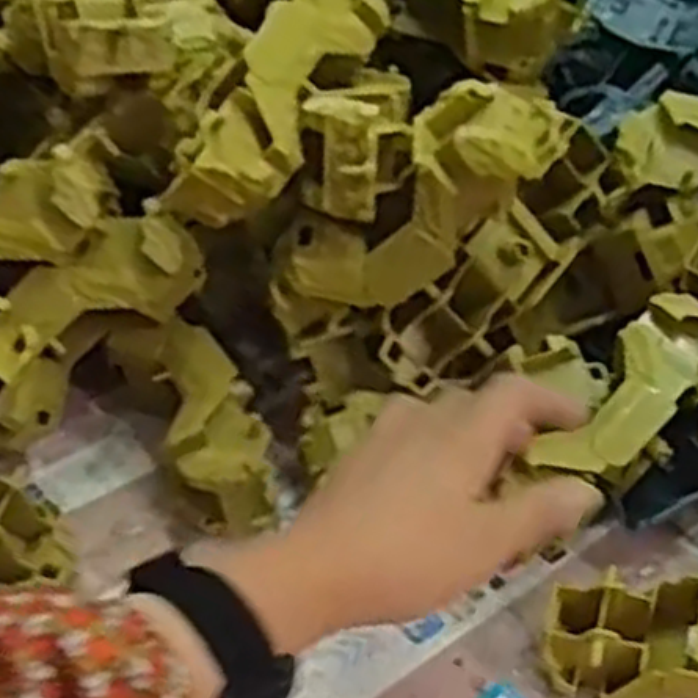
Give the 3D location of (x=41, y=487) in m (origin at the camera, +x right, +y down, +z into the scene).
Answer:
(-0.165, 0.076, 0.613)

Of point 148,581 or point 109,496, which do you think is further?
point 109,496

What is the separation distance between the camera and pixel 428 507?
417mm

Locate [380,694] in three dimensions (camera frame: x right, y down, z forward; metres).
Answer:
(0.014, 0.162, 0.506)

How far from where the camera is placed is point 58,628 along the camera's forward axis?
0.33 meters

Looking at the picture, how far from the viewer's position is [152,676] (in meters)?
0.33

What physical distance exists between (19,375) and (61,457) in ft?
0.31

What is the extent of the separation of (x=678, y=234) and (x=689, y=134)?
0.05 metres

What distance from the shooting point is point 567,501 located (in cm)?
44.4

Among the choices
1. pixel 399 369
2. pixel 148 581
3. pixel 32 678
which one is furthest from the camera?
pixel 399 369

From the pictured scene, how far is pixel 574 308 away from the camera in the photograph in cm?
66.6

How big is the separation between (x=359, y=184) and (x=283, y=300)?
8.1 cm

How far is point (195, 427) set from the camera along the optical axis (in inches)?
22.61

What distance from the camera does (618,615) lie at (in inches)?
19.77

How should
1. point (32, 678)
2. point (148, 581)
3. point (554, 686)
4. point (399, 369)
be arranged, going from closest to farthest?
point (32, 678) → point (148, 581) → point (554, 686) → point (399, 369)

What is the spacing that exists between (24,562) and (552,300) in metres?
0.34

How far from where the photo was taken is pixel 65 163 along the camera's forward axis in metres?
0.56

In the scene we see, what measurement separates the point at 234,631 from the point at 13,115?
0.45 m

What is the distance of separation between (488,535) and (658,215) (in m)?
0.26

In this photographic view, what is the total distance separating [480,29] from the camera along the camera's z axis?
0.64m

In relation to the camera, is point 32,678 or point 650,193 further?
point 650,193

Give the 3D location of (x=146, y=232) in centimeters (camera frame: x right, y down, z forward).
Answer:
(-10.0, -5.6, 58.5)

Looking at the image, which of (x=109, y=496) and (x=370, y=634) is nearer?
(x=370, y=634)
